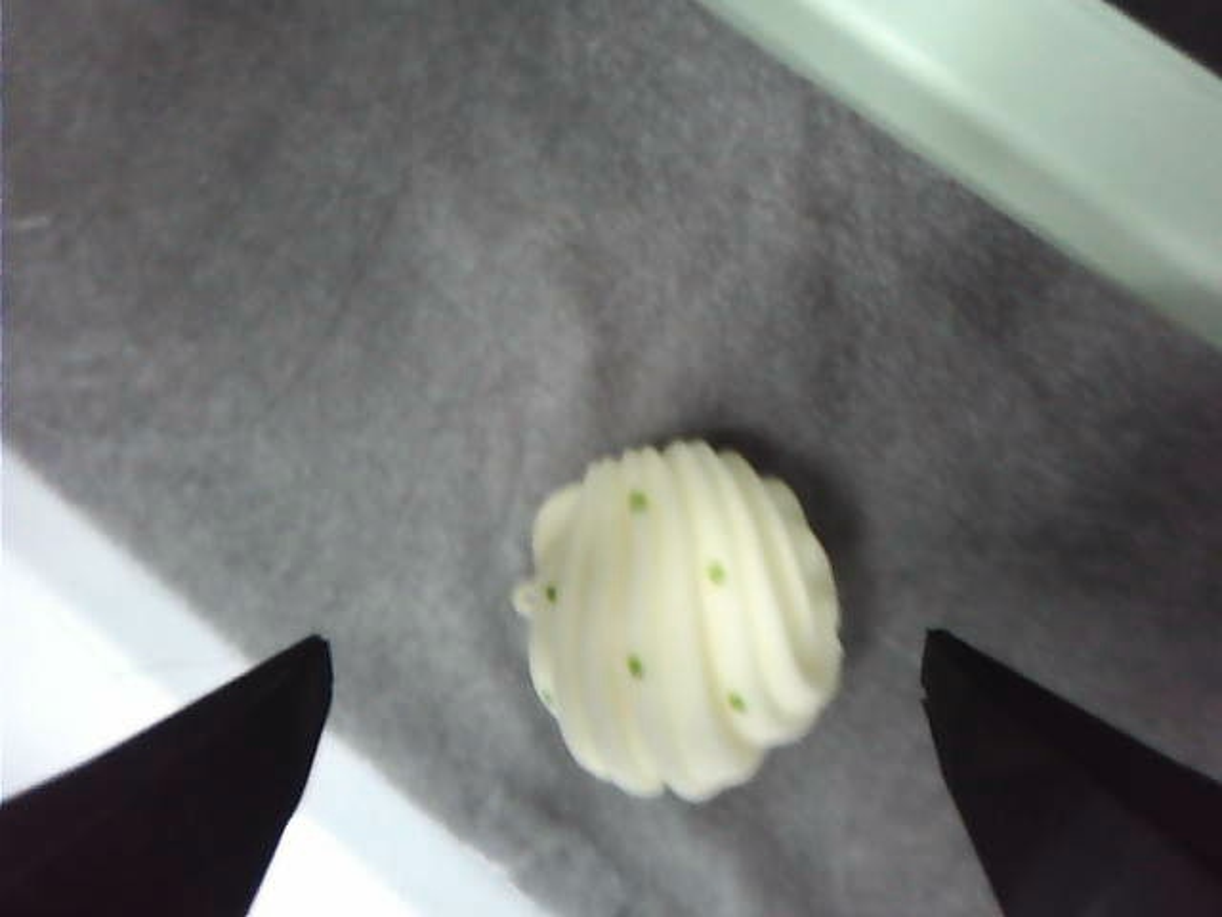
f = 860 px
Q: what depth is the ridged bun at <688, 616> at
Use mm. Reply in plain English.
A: Relative to the camera, the ridged bun at <688, 616> sits at a depth of 135 mm.
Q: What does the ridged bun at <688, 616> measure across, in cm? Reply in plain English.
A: From the image, the width of the ridged bun at <688, 616> is estimated at 5 cm.
